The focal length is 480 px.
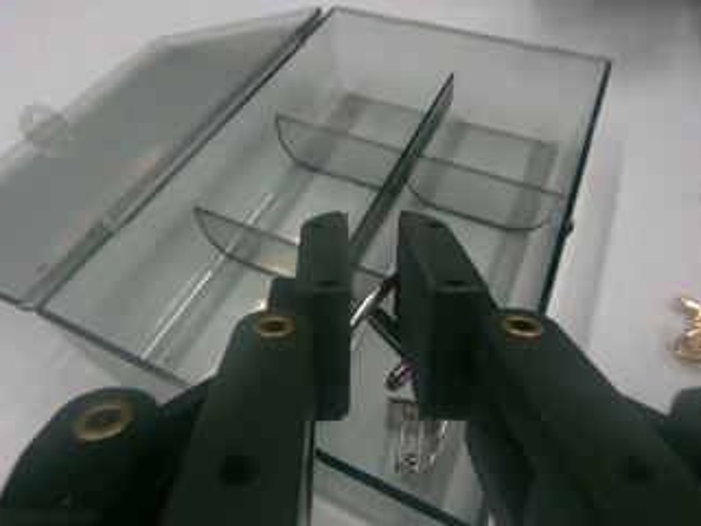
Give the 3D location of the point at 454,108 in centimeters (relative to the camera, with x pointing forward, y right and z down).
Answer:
(23.0, 5.0, -7.5)

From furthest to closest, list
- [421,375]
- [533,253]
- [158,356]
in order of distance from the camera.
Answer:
[533,253] → [158,356] → [421,375]

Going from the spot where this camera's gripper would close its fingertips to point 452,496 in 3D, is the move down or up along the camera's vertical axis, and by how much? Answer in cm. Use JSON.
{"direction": "down", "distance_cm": 6.0}

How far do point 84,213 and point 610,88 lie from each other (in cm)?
26.8

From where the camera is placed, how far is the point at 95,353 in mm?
131

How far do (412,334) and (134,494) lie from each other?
0.06 meters

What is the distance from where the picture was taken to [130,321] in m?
0.17

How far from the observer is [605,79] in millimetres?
178

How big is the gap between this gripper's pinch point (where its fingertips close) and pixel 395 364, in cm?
5.4

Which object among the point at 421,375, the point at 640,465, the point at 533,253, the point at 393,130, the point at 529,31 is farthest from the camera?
the point at 529,31

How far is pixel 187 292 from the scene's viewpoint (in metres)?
0.18

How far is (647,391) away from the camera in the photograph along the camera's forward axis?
0.15 meters

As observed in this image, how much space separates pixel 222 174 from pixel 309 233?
97 millimetres

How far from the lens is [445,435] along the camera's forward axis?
0.14 meters

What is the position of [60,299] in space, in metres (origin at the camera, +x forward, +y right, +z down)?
(0.128, -0.080, 0.010)

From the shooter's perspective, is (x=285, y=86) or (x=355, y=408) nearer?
(x=355, y=408)

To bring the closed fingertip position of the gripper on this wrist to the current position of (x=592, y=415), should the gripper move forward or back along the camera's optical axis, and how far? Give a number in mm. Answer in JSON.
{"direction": "back", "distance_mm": 55}

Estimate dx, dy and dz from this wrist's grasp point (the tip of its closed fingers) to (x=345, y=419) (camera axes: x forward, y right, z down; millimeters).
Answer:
(36, -9, 43)

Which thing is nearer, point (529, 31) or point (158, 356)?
point (158, 356)

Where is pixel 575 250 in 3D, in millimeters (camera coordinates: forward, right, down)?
(188, 88, -5)

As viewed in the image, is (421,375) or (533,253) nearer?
(421,375)

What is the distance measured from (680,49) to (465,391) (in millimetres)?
290

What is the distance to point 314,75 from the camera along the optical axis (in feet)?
0.73

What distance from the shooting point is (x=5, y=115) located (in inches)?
9.98

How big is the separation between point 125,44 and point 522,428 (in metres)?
0.33

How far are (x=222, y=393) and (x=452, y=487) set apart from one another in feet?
0.33

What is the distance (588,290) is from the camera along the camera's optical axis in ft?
0.58
